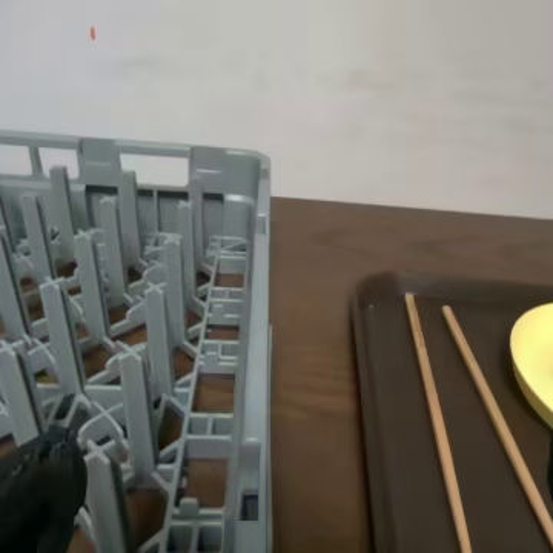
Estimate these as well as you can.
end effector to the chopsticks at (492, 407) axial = 7 inches
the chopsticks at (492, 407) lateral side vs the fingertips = right
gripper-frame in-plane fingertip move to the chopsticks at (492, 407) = 5 inches right / 6 inches down
